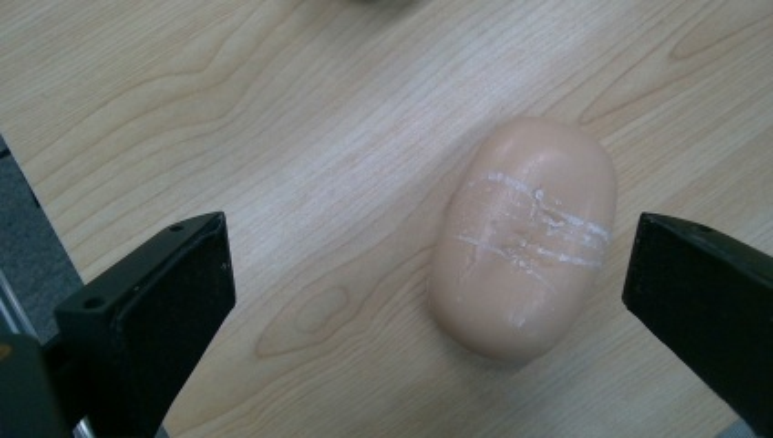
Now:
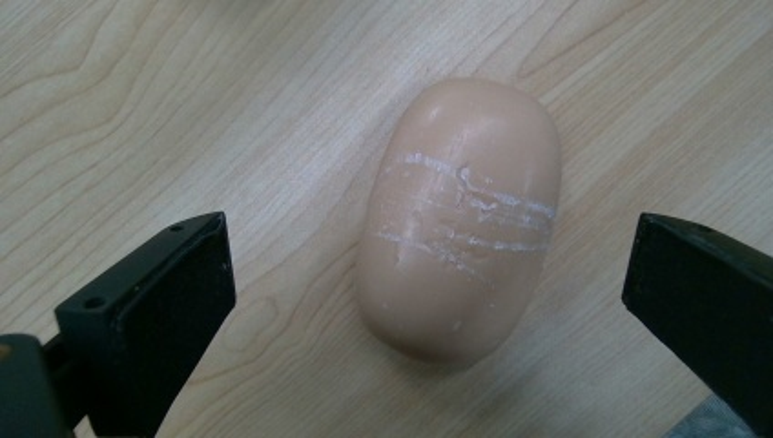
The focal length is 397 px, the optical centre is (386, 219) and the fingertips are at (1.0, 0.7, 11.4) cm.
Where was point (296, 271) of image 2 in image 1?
[369, 265]
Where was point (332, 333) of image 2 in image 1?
[396, 324]
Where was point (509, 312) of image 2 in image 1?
[565, 318]
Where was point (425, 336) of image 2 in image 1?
[491, 330]
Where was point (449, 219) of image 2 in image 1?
[522, 230]
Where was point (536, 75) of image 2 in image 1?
[595, 123]
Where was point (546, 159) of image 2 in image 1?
[605, 190]
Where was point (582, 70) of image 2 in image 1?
[634, 123]
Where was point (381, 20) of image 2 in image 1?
[467, 63]
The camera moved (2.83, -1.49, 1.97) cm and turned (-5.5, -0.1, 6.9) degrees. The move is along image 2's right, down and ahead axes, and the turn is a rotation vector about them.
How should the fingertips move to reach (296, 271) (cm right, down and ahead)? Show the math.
In image 1: (369, 265)
Lens distortion: small
Corrected for the turn = (369, 265) rotated by (5.5, 0.1, -6.9) degrees = (373, 228)
Parallax in x = 373 - 296 = 77 px
Pixels from centre = 373 - 386 = -13 px
Depth = (focal length * move right - pixels from centre * move ahead) / parallax = (397 * 2.83 - (-13) * 1.97) / 77 = (1123.51 - (-25.61)) / 77 = 1149.12 / 77 = 14.9 cm
Right of the camera = (x - centre x) * depth / focal length = (296 - 386) * 14.9 / 397 = -3.4 cm
Down from the camera = (y - centre y) * depth / focal length = (271 - 219) * 14.9 / 397 = 2.0 cm
Offset = (right, down, depth) - fingertips = (-3.4, 2.0, 14.9) - (1.0, 0.7, 11.4) = (-4.4, 1.3, 3.5) cm
Would closing now pinch that exact spot? no
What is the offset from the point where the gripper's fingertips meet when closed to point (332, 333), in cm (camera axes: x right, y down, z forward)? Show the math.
In image 1: (396, 324)
Lens distortion: small
Corrected for the turn = (396, 324) rotated by (5.5, 0.1, -6.9) degrees = (407, 282)
Parallax in x = 407 - 332 = 75 px
Pixels from centre = 407 - 386 = 21 px
Depth = (focal length * move right - pixels from centre * move ahead) / parallax = (397 * 2.83 - 21 * 1.97) / 75 = (1123.51 - 41.37) / 75 = 1082.14 / 75 = 14.4 cm
Right of the camera = (x - centre x) * depth / focal length = (332 - 386) * 14.4 / 397 = -2.0 cm
Down from the camera = (y - centre y) * depth / focal length = (333 - 219) * 14.4 / 397 = 4.1 cm
Offset = (right, down, depth) - fingertips = (-2.0, 4.1, 14.4) - (1.0, 0.7, 11.4) = (-3.0, 3.4, 3.0) cm
Would closing now pinch that exact spot? no
